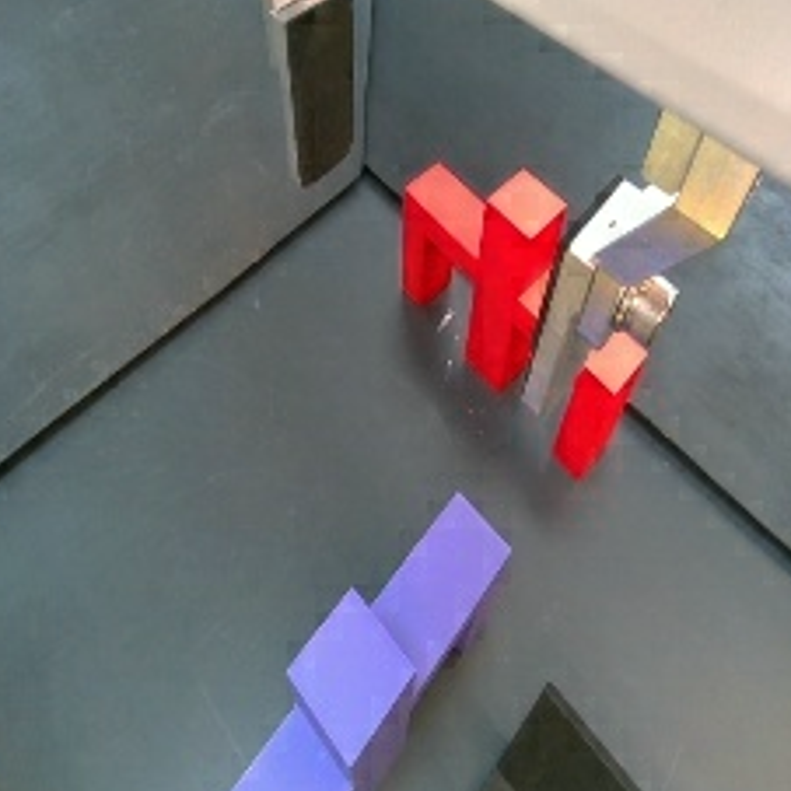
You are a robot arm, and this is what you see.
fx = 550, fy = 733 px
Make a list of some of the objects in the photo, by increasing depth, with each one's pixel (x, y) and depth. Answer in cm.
1. purple block: [435, 603]; 22.0 cm
2. red block: [610, 376]; 27.2 cm
3. red block: [523, 222]; 27.5 cm
4. red block: [442, 218]; 32.5 cm

